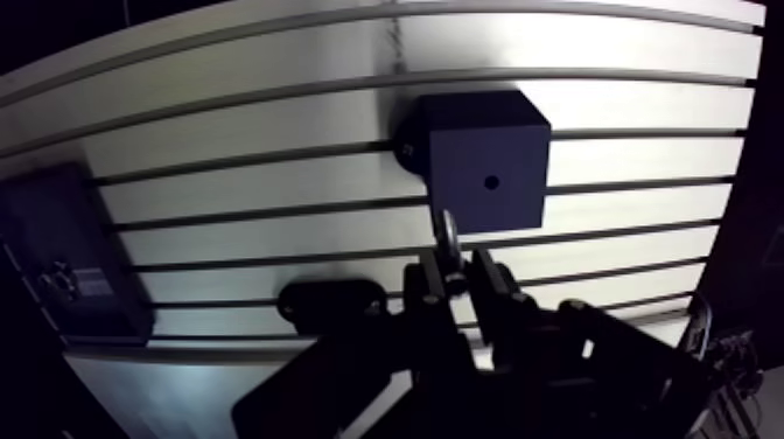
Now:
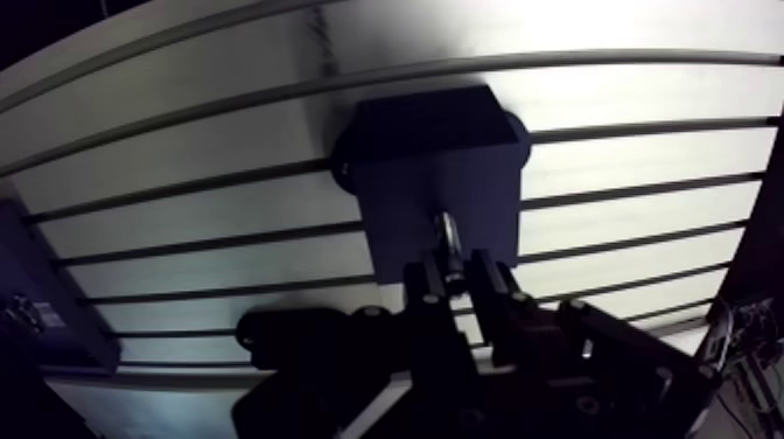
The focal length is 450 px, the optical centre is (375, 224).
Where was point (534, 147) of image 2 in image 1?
[553, 143]
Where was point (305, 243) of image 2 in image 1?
[356, 216]
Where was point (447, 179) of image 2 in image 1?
[496, 150]
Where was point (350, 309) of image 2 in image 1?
[389, 283]
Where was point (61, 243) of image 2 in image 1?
[118, 207]
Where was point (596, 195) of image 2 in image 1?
[597, 187]
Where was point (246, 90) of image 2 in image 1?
[329, 78]
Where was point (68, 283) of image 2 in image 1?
[117, 249]
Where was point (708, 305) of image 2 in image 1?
[689, 298]
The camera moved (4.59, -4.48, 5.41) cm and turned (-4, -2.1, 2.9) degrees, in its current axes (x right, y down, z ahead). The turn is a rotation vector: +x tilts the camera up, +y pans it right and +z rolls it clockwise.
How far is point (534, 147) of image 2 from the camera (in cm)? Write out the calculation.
In image 1: (553, 143)
Lens distortion: too large to triangulate
Depth by eye ≈ 26.1 cm
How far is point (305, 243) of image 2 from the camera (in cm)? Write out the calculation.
In image 1: (356, 216)
Lens distortion: small
Corrected for the turn = (356, 216) rotated by (4, 2.1, -2.9) degrees = (371, 185)
Parallax in x = 371 − 305 = 66 px
Pixels from centre = 371 − 375 = -4 px
Depth = (focal length × move right − pixels from centre × move ahead) ÷ parallax = (450 × 4.59 − (-4) × 5.41) ÷ 66 = (2065.5 − (-21.64)) ÷ 66 = 2087.14 ÷ 66 = 31.6 cm
